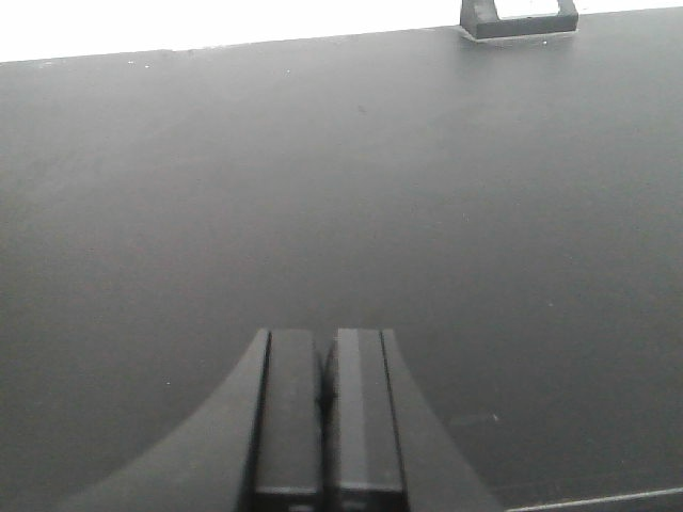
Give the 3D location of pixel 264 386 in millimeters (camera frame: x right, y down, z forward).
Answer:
(-12, 28, 97)

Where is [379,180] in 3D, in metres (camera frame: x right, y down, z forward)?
(0.043, -0.044, 0.451)

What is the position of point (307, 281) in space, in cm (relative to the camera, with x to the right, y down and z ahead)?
(-1.4, 3.2, 34.7)

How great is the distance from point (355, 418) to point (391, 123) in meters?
0.485

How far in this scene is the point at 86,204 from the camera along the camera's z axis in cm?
45.3

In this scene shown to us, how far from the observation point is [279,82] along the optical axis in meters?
0.682

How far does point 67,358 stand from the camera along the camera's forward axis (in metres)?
0.302

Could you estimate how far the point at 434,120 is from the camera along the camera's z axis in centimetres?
54.3

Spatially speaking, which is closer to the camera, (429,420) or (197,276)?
(429,420)

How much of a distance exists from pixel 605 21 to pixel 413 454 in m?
0.978

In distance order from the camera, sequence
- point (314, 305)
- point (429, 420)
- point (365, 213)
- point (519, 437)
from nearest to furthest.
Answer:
point (429, 420) → point (519, 437) → point (314, 305) → point (365, 213)

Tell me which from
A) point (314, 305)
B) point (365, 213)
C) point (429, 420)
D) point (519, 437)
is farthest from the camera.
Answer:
point (365, 213)

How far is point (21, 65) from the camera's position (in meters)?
0.843

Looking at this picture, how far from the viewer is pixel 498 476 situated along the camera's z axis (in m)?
0.224

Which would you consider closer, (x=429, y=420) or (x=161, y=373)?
(x=429, y=420)

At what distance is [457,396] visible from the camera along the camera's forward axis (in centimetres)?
26.0

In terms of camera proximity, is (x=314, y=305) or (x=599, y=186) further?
(x=599, y=186)

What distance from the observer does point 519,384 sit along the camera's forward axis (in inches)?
10.42

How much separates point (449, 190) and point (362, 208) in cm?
7.4

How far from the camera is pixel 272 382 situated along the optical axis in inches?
3.86

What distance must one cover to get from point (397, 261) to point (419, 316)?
0.055 meters

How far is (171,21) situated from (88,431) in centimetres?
76.0

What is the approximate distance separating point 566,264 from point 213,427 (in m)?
0.310
